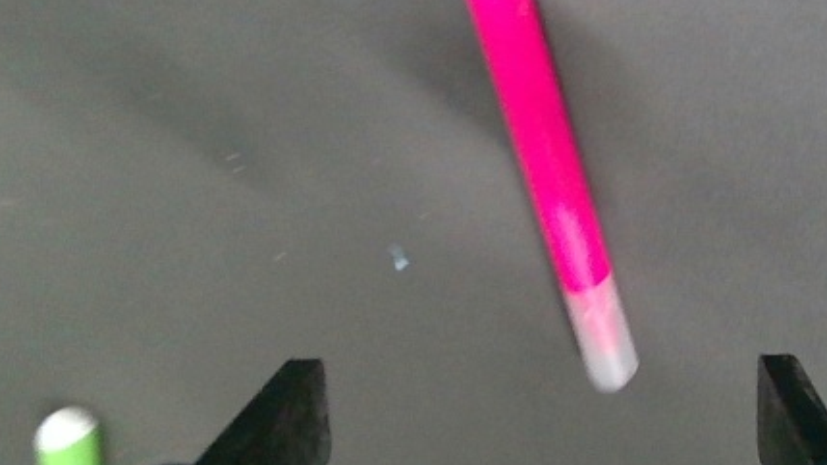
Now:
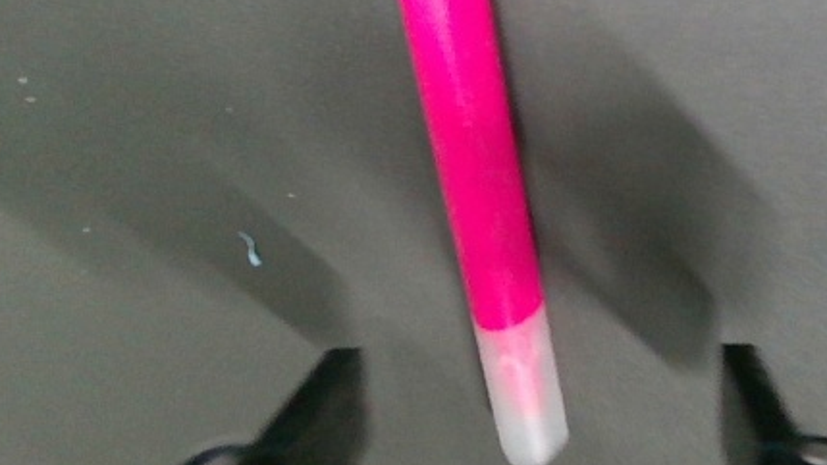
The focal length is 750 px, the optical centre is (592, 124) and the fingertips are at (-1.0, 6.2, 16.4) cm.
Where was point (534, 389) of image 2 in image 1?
[611, 332]
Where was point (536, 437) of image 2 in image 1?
[616, 367]
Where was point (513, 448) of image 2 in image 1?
[598, 378]
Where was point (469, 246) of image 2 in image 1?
[554, 236]
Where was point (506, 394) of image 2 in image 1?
[589, 339]
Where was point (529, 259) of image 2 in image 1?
[599, 239]
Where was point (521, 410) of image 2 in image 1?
[602, 349]
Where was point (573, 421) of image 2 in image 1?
[644, 353]
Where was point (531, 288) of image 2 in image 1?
[603, 259]
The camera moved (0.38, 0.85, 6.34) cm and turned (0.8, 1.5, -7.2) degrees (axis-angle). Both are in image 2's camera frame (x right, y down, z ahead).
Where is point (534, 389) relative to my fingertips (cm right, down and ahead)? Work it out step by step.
Same point in image 1: (611, 332)
Lens distortion: small
Without the rotation = (611, 332) rotated by (-0.8, -1.5, 7.2) degrees = (564, 343)
Parallax in y = 343 − 389 = -46 px
Pixels from centre = 343 − 124 = 219 px
Depth = (focal length × move down − pixels from centre × move ahead) ÷ parallax = (750 × 0.85 − 219 × 6.34) ÷ (-46) = (637.5 − 1388.46) ÷ (-46) = -750.96 ÷ (-46) = 16.3 cm
Right of the camera = (x − centre x) × depth ÷ focal length = (534 − 592) × 16.3 ÷ 750 = -1.3 cm
Down from the camera = (y − centre y) × depth ÷ focal length = (389 − 124) × 16.3 ÷ 750 = 5.8 cm
From the fingertips = (right, down, depth) − fingertips = (-1.3, 5.8, 16.3) − (-1.0, 6.2, 16.4) = (-0.3, -0.4, -0.1) cm
If I closed now, would that point be between the fingertips? yes
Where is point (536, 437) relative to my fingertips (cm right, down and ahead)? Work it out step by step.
Same point in image 1: (616, 367)
Lens distortion: small
Without the rotation = (616, 367) rotated by (-0.8, -1.5, 7.2) degrees = (565, 378)
Parallax in y = 378 − 437 = -59 px
Pixels from centre = 378 − 124 = 254 px
Depth = (focal length × move down − pixels from centre × move ahead) ÷ parallax = (750 × 0.85 − 254 × 6.34) ÷ (-59) = (637.5 − 1610.36) ÷ (-59) = -972.86 ÷ (-59) = 16.5 cm
Right of the camera = (x − centre x) × depth ÷ focal length = (536 − 592) × 16.5 ÷ 750 = -1.2 cm
Down from the camera = (y − centre y) × depth ÷ focal length = (437 − 124) × 16.5 ÷ 750 = 6.9 cm
From the fingertips = (right, down, depth) − fingertips = (-1.2, 6.9, 16.5) − (-1.0, 6.2, 16.4) = (-0.2, 0.7, 0.1) cm
If I closed now, would that point be between the fingertips? yes
